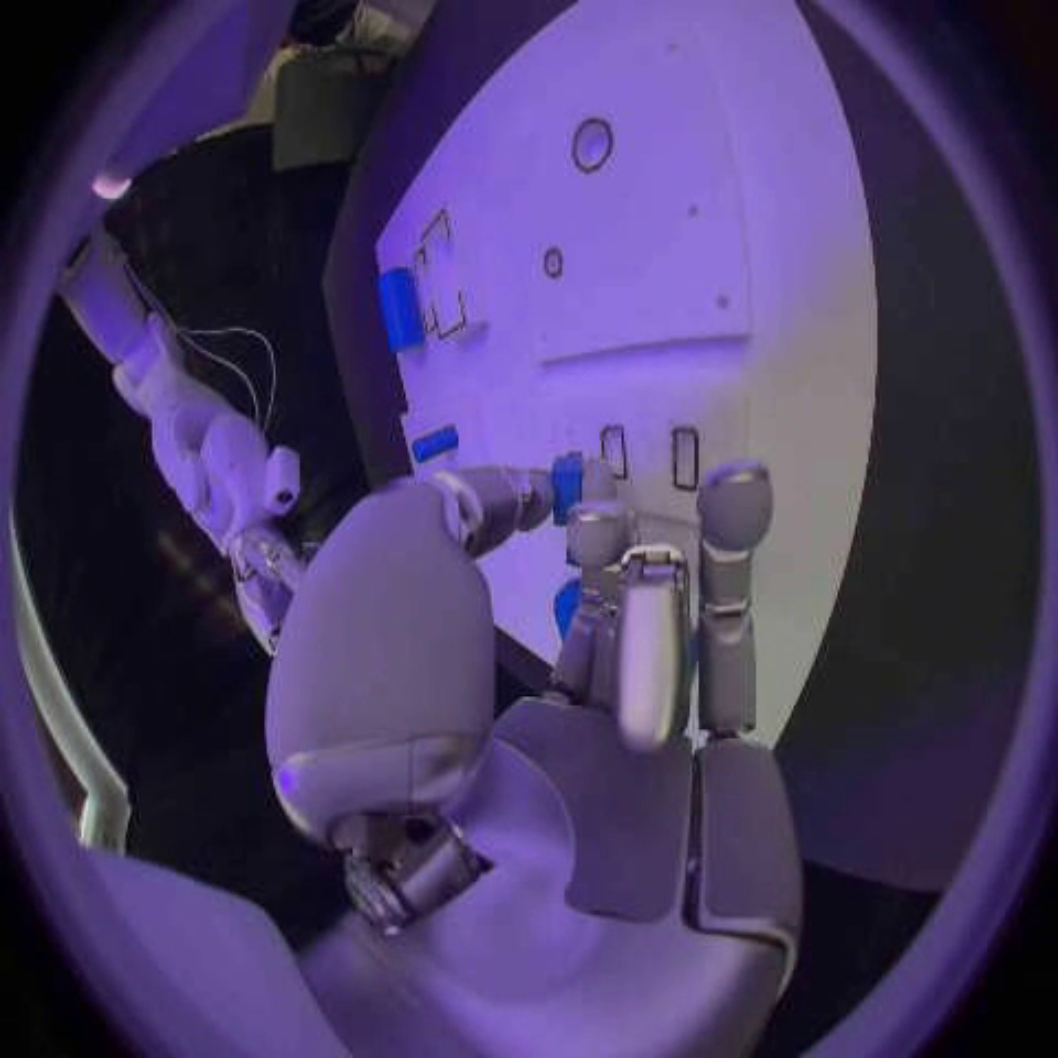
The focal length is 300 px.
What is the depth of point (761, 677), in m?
0.13
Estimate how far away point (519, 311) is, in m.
0.16
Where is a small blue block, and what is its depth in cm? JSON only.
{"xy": [397, 298], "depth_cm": 21.7}
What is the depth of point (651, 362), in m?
0.12
